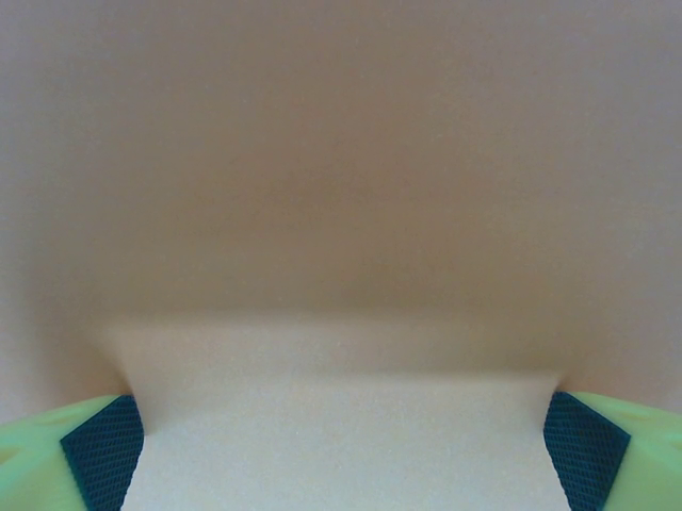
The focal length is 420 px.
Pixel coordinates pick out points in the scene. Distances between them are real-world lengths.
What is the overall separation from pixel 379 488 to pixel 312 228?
7.0 centimetres

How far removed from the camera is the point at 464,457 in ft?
0.323

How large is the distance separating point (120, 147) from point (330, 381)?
0.060 m

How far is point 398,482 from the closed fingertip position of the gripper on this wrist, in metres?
0.026

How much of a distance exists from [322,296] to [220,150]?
32mm

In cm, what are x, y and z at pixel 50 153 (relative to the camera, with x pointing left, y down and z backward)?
(4.8, -1.8, -7.0)

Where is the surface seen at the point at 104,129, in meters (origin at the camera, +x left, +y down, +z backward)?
(0.038, -0.021, -0.068)

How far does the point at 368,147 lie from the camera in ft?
0.228

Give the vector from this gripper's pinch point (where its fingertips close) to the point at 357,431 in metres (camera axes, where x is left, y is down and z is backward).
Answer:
(-0.003, 0.005, -0.002)

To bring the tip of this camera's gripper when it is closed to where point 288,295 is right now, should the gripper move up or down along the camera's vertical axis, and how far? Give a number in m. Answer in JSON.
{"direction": "up", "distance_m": 0.028}

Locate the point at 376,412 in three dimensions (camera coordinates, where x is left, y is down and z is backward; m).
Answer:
(-0.009, 0.035, -0.093)

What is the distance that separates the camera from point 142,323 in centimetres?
8.4

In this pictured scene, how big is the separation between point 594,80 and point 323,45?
0.043 metres

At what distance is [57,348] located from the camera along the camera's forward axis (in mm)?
87

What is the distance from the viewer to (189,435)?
3.79 inches

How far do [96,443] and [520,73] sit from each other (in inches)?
3.85

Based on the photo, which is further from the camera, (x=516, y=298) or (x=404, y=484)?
(x=404, y=484)

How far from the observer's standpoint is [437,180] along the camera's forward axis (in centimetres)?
7.2

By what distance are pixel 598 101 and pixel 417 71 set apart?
30 millimetres

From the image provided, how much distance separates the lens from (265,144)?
2.73 inches

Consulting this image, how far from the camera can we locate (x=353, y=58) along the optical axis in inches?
2.52

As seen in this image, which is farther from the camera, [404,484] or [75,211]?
[404,484]

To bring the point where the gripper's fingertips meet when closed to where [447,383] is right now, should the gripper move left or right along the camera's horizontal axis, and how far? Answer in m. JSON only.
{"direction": "right", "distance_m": 0.022}

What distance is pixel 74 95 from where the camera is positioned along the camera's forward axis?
0.217 feet

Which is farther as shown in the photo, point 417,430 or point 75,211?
point 417,430
